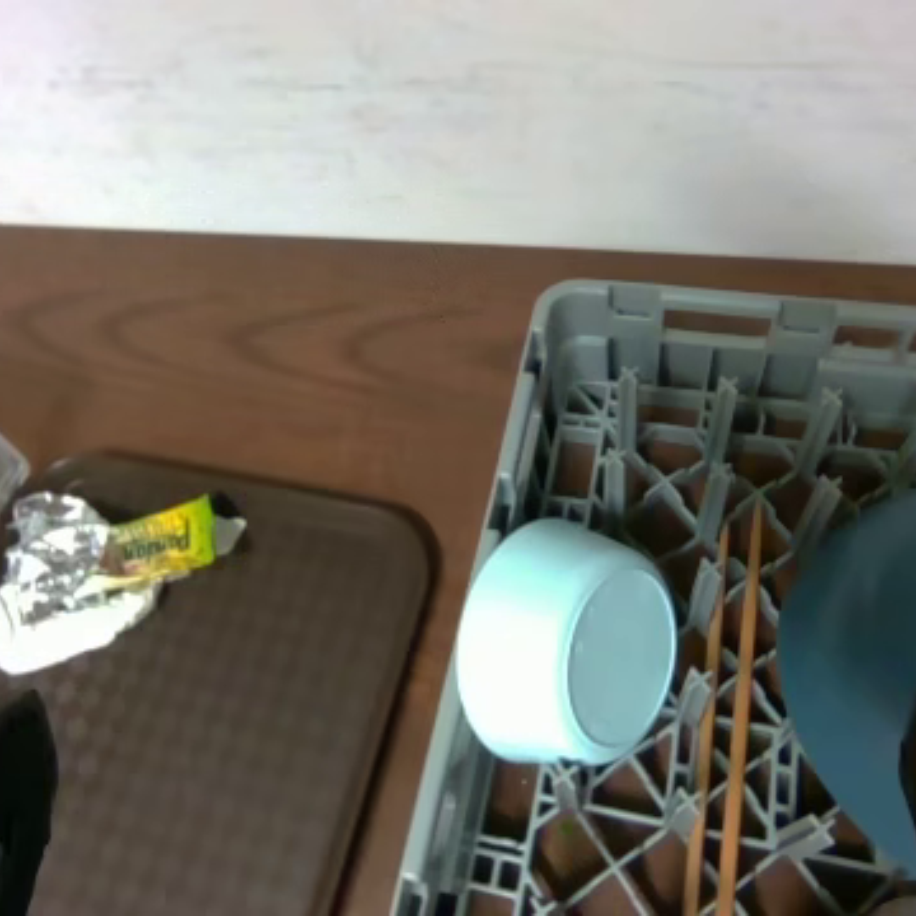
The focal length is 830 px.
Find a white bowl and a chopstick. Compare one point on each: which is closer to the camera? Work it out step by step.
White bowl: at (568, 634), depth ≈ 35.3 cm
Chopstick: at (713, 624), depth ≈ 45.2 cm
Depths: 35.3 < 45.2
Closer: white bowl
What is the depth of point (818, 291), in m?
0.581
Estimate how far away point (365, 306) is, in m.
0.629
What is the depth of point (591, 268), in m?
0.620
